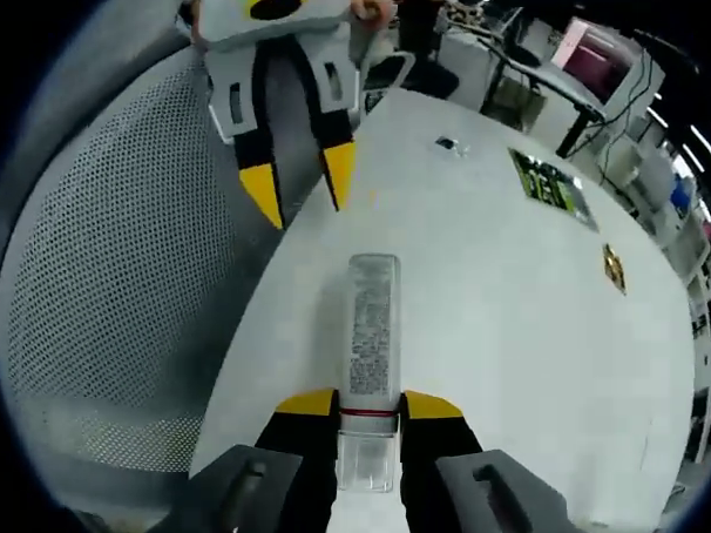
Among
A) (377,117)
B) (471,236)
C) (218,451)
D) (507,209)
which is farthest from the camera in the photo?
(377,117)

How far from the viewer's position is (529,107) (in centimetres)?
113.6

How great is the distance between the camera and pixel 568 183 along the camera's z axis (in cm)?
27.4

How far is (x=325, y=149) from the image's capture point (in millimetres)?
139

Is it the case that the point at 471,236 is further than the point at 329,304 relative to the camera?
Yes

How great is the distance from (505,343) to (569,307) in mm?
103

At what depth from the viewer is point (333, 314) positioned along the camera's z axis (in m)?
0.17

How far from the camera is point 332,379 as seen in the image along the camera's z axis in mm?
146

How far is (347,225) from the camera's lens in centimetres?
20.1

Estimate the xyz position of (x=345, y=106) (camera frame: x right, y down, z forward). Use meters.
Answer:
(-0.007, -0.098, 0.128)

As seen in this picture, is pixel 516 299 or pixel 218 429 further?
pixel 516 299

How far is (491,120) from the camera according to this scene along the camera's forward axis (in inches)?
13.10

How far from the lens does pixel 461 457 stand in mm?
49

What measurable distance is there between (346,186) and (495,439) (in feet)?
0.69

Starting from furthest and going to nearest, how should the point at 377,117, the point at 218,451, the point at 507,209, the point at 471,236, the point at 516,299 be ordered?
1. the point at 377,117
2. the point at 507,209
3. the point at 471,236
4. the point at 516,299
5. the point at 218,451

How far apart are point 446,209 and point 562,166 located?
1.073 feet

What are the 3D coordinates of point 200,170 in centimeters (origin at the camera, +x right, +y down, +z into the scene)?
(-11.8, -7.3, 15.1)

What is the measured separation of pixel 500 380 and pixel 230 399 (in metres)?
0.19

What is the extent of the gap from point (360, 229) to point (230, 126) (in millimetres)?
127

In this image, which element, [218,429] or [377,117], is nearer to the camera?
[218,429]

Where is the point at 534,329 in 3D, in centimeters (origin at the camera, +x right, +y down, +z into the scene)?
(15.3, 5.2, 16.7)

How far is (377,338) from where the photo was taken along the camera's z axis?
0.364ft

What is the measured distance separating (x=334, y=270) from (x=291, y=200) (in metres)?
0.09
